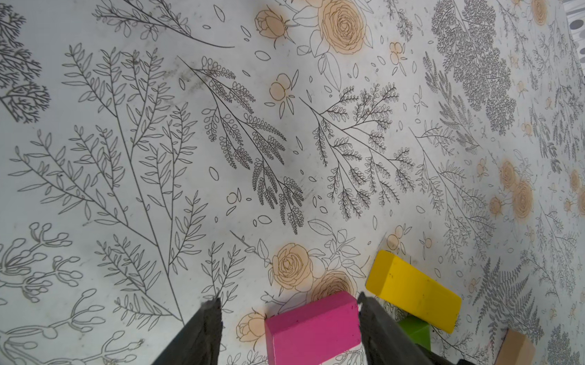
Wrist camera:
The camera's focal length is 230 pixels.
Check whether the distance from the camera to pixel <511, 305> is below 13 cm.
no

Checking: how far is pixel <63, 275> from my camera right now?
Pixel <63, 275> lies at roughly 10.1 cm from the camera.

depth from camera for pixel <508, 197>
The camera is separated from pixel <508, 197> by 25.9 cm.

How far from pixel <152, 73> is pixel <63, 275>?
Measured point to point, pixel <63, 275> and pixel <152, 73> are 9.6 cm apart.

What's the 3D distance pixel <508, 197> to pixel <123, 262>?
A straight line from pixel <508, 197> to pixel <123, 262> would be 34.7 cm long.

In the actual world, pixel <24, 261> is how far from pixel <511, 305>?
The segment joining pixel <24, 261> and pixel <511, 305> has a length of 39.9 cm.

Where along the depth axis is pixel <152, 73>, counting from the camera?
Relative to the camera, pixel <152, 73> sits at a depth of 11.4 cm.

